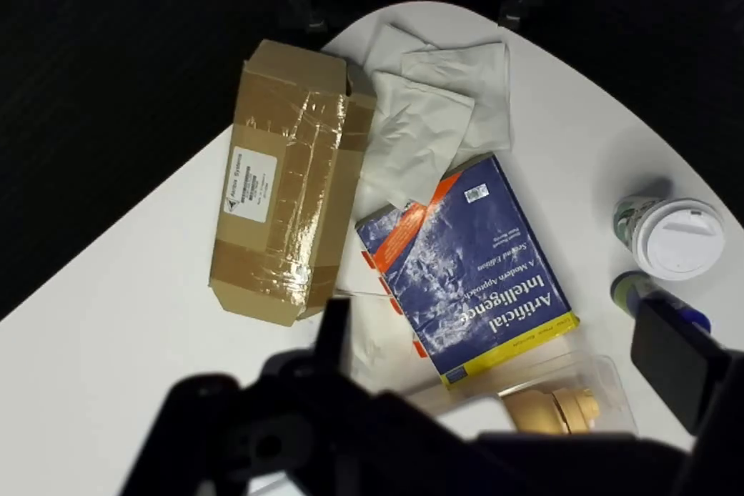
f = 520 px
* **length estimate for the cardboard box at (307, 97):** 31.3 centimeters
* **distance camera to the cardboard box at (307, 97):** 55.4 centimeters
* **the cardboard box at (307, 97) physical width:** 14.5 centimeters
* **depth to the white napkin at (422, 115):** 59.9 centimeters
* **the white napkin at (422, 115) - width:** 10.0 centimeters
